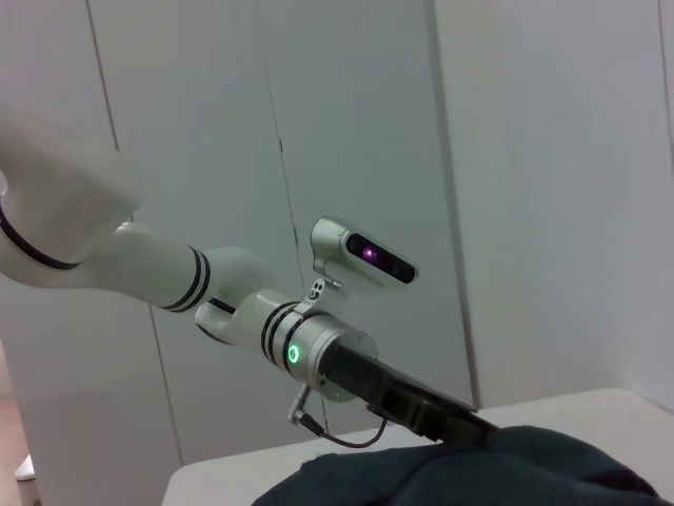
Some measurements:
Query: What distance is point [428, 312] from the camera at?
A. 0.78 metres
B. 3.12 metres
C. 1.56 metres
Result: C
Query: From where this photo was taken, how far away is point [27, 27]?
A. 4.31 metres
B. 7.56 metres
C. 1.40 metres
D. 2.46 metres
Result: C
Query: Give me the range from the camera to point [331, 81].
A. 1.45 metres
B. 3.11 metres
Result: A
Query: Let me know the depth of point [7, 415].
A. 3.07 metres
B. 0.90 metres
C. 0.49 metres
D. 1.66 metres
Result: A
Query: How far would I have to move to get from point [331, 81] to point [38, 406] in a straight line?
A. 3.61 metres
B. 1.05 metres
C. 1.95 metres
D. 0.57 metres
Result: B
Query: Estimate how far from the lens point [18, 91] is.
A. 2.76 metres
B. 1.43 metres
Result: B
Query: How much distance lies between point [27, 27] and point [7, 415], point to point?
A. 2.28 metres
B. 1.17 metres
Result: A
